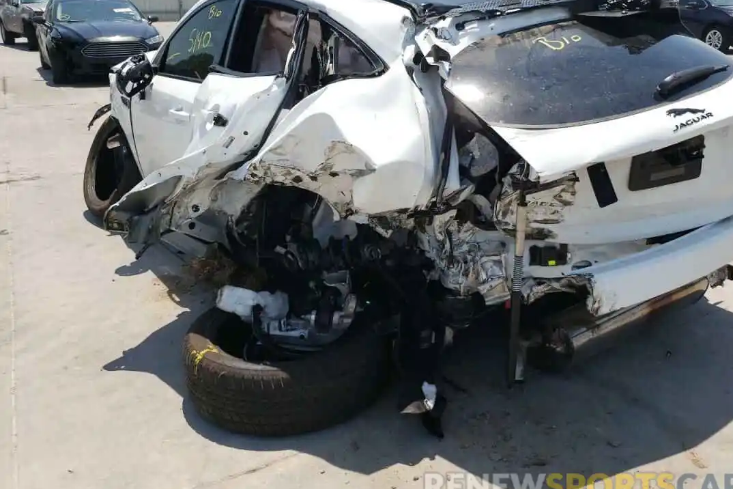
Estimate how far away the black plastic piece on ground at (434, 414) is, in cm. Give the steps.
Edge pixels: (438, 391), (435, 437)
True size ≈ 19.8 cm
Apparent size = √((438 - 435)² + (437 - 391)²) = 46 px
Focal length ≈ 710 px
Depth = focal length · true size / apparent size = 710 · 19.8 / 46 = 305.6 cm
